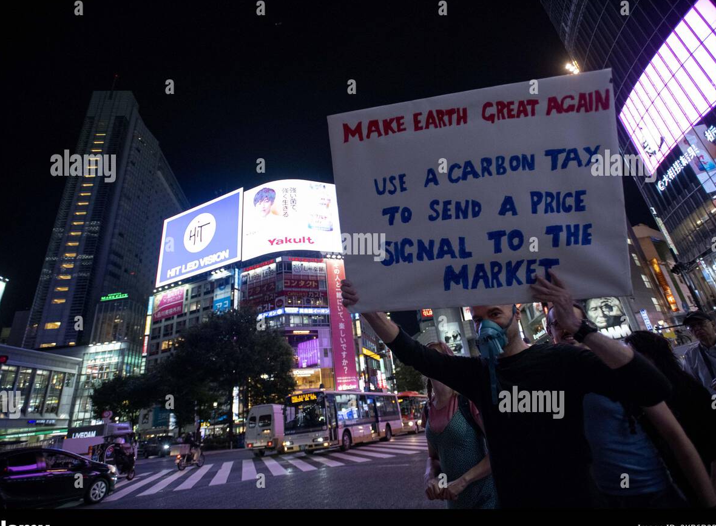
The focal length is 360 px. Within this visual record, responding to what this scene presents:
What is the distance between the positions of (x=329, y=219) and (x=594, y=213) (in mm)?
63893

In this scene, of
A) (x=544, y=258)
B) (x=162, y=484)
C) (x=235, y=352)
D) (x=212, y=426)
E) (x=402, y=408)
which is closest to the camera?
(x=544, y=258)

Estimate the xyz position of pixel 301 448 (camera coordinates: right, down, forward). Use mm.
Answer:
(-2875, 9457, 18285)

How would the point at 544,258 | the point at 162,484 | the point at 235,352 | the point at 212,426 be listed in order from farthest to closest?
1. the point at 212,426
2. the point at 235,352
3. the point at 162,484
4. the point at 544,258

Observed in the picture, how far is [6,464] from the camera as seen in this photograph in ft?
23.8

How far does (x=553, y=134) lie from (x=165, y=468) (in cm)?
2100

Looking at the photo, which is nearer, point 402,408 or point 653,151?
point 402,408

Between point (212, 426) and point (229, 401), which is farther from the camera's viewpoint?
point (212, 426)

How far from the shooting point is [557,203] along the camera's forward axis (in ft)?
6.76

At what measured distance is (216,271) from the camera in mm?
65213

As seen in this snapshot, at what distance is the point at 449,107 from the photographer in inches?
89.4

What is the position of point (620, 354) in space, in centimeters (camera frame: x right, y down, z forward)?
(119, 42, 166)

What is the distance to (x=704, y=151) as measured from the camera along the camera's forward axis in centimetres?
3115

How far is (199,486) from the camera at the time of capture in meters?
10.00

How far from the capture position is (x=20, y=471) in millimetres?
7395

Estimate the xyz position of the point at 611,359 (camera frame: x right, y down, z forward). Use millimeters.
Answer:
(1163, 446, 1683)

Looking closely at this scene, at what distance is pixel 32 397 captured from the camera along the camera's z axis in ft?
140

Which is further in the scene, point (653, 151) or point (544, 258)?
point (653, 151)

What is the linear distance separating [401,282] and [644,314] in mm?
57010

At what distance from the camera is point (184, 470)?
49.6 ft

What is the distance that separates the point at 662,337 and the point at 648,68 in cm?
4422

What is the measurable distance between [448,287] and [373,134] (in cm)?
109

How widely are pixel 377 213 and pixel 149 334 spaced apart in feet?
265
